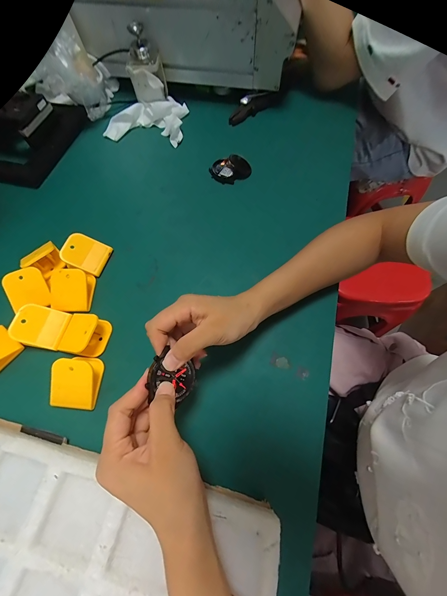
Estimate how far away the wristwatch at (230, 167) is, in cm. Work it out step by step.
Edges: (211, 177), (248, 162)
Real size ≈ 6.7 cm
Size in pixels = √((248 - 211)² + (177 - 162)²) = 40 px
Focal length ≈ 250 px
Distance from the camera = focal length × real size / size in pixels = 250 × 6.7 / 40 = 41.9 cm
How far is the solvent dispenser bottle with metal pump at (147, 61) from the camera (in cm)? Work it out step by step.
Edges: (132, 21), (155, 101)
Real size ≈ 14.9 cm
Size in pixels = √((155 - 132)² + (101 - 21)²) = 83 px
Distance from the camera = focal length × real size / size in pixels = 250 × 14.9 / 83 = 44.9 cm
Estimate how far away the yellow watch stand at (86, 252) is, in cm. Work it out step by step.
Edges: (63, 244), (106, 264)
Real size ≈ 6.6 cm
Size in pixels = √((106 - 63)² + (264 - 244)²) = 47 px
Distance from the camera = focal length × real size / size in pixels = 250 × 6.6 / 47 = 35.1 cm
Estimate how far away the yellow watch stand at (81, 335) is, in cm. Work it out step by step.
Edges: (94, 314), (78, 355)
Real size ≈ 5.3 cm
Size in pixels = √((94 - 78)² + (355 - 314)²) = 44 px
Distance from the camera = focal length × real size / size in pixels = 250 × 5.3 / 44 = 30.1 cm
